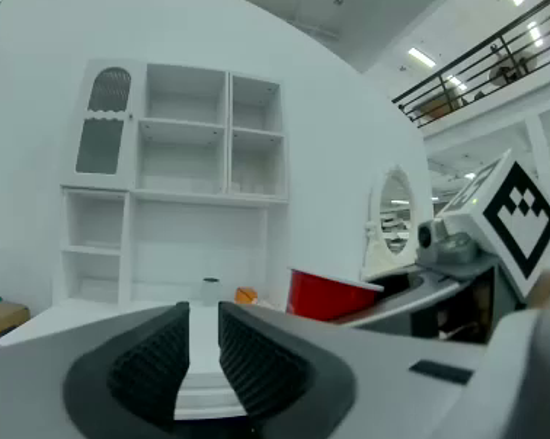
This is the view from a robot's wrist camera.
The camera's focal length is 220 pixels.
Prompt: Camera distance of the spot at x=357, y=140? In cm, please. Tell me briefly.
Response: Roughly 157.9 cm from the viewpoint.

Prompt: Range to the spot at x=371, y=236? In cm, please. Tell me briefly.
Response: Roughly 154.9 cm from the viewpoint.

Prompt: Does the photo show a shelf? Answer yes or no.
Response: yes

